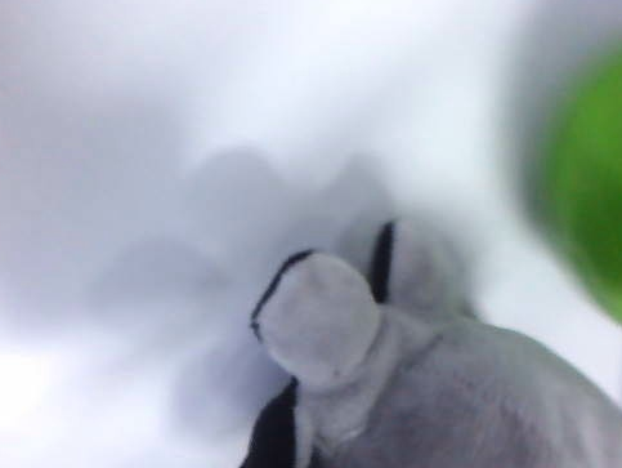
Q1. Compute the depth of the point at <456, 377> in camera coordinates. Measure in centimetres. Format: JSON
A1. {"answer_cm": 11.2}

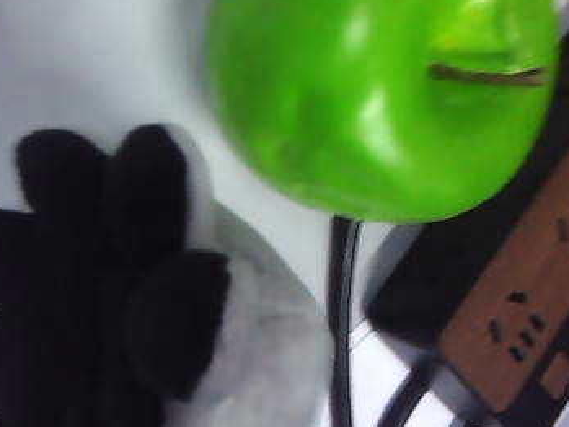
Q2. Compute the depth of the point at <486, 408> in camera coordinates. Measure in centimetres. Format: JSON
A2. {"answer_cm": 25.1}

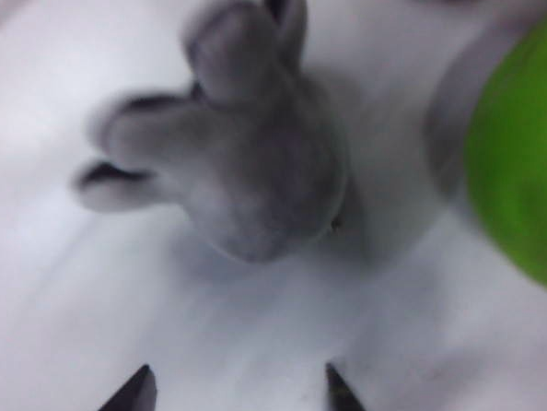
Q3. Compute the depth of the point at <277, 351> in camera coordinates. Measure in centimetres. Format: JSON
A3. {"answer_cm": 15.0}

